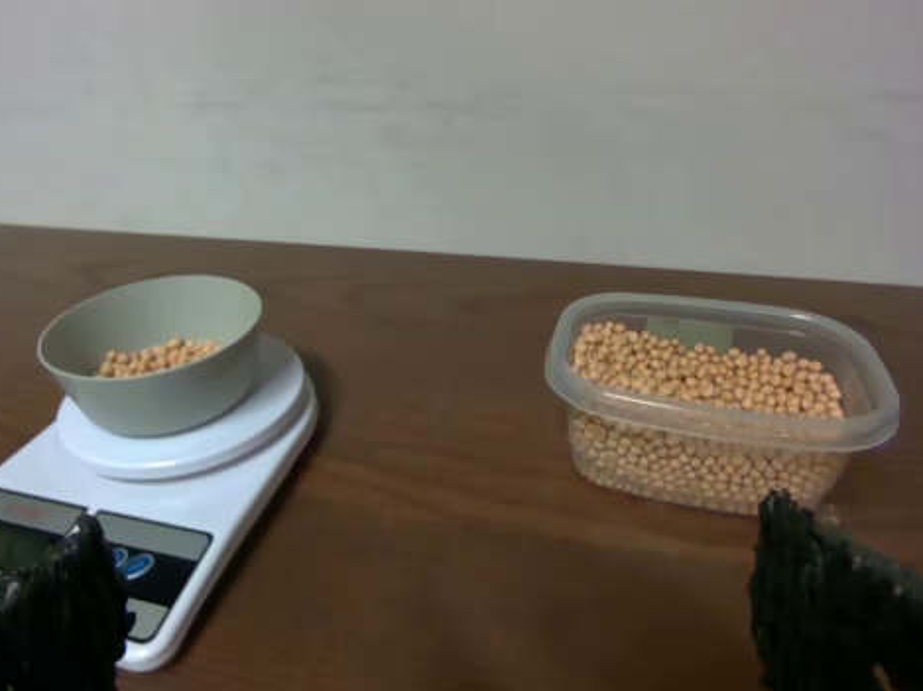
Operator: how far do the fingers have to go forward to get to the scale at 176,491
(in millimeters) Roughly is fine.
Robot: 195
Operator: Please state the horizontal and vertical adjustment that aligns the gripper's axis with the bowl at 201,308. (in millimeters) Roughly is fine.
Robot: left: 142, down: 73
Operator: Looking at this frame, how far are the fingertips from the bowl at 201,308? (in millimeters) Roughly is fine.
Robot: 347
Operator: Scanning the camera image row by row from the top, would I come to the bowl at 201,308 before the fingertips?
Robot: yes
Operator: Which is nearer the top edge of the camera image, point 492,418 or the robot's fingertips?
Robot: point 492,418
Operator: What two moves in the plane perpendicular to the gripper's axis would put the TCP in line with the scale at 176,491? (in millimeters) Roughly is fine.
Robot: left: 127, down: 130
